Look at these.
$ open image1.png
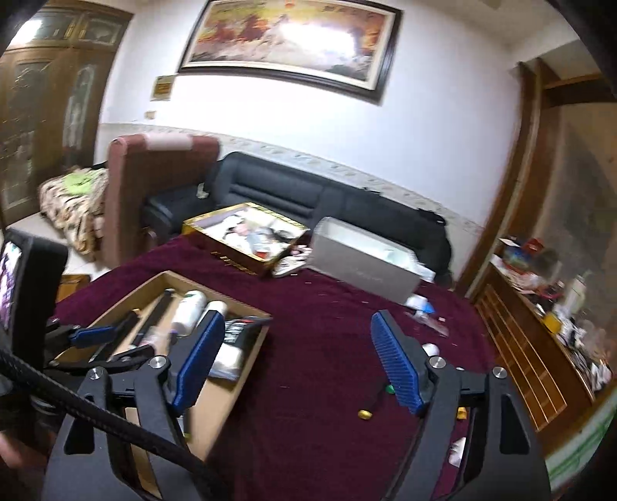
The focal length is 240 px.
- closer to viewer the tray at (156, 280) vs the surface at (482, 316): the tray at (156, 280)
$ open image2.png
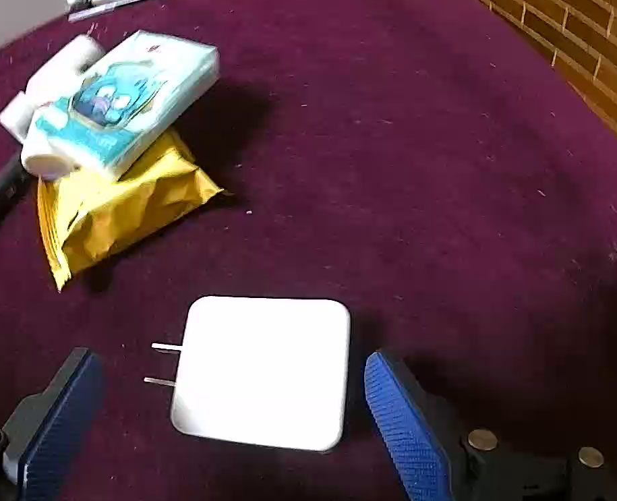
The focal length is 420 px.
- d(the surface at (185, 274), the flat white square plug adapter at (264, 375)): 0.063 meters
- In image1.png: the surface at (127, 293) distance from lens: 0.322 meters
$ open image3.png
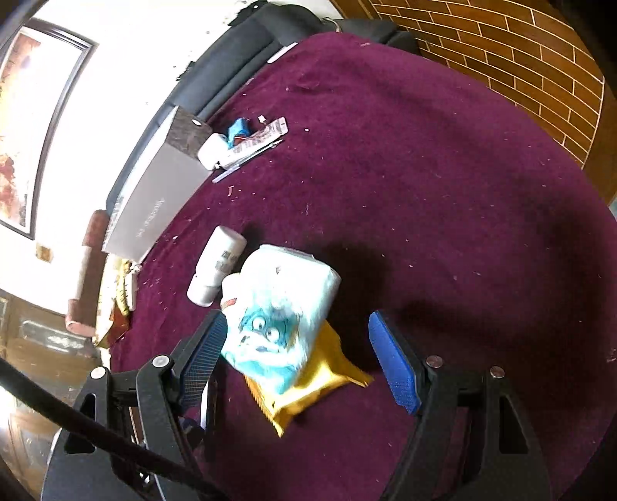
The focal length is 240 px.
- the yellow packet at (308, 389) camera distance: 0.117 meters
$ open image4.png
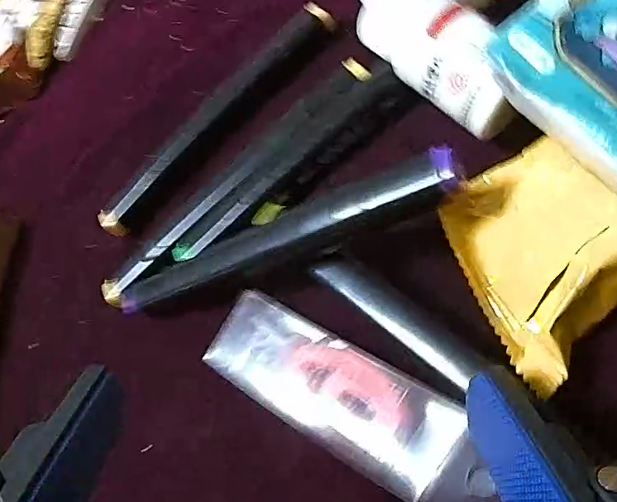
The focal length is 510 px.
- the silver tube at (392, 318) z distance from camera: 0.144 meters
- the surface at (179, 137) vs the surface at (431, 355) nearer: the surface at (431, 355)
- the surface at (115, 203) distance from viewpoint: 0.231 meters
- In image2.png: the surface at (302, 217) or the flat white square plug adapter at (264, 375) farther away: the surface at (302, 217)
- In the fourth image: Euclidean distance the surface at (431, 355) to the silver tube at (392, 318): 0.016 meters
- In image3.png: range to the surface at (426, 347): 0.111 meters
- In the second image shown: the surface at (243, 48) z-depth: 0.234 meters
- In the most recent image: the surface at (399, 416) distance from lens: 0.129 meters
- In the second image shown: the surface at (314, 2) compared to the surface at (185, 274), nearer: the surface at (185, 274)
